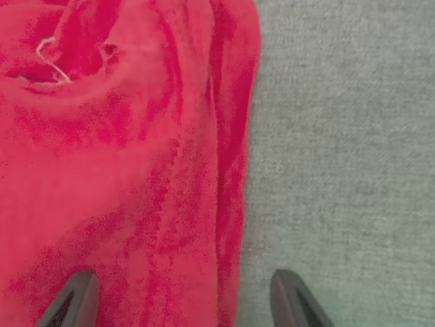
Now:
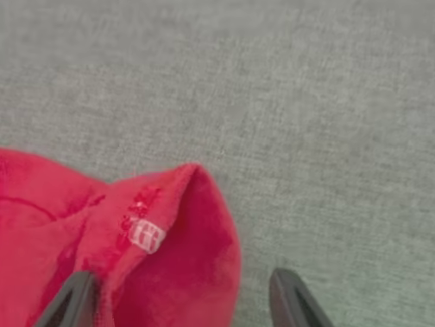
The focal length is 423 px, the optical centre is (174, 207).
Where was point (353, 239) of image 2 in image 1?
[328, 29]
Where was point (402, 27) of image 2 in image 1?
out of view
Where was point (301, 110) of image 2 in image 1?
out of view
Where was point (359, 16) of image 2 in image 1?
out of view
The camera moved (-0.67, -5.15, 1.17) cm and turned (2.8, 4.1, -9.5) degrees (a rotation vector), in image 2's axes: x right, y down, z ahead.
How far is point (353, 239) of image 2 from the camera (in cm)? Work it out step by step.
Same point in image 1: (328, 29)
Lens distortion: small
Corrected for the turn = (328, 29) rotated by (-2.8, -4.1, 9.5) degrees = (317, 81)
Parallax in y = 81 − 239 = -158 px
Pixels from centre = 81 − 207 = -126 px
Depth = (focal length × move down − pixels from centre × move ahead) ÷ parallax = (423 × (-5.15) − (-126) × 1.17) ÷ (-158) = (-2178.45 − (-147.42)) ÷ (-158) = -2031.03 ÷ (-158) = 12.9 cm
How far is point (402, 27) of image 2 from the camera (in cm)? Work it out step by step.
Same point in image 1: out of view, so can't triangulate
Estimated depth ≈ 16.2 cm
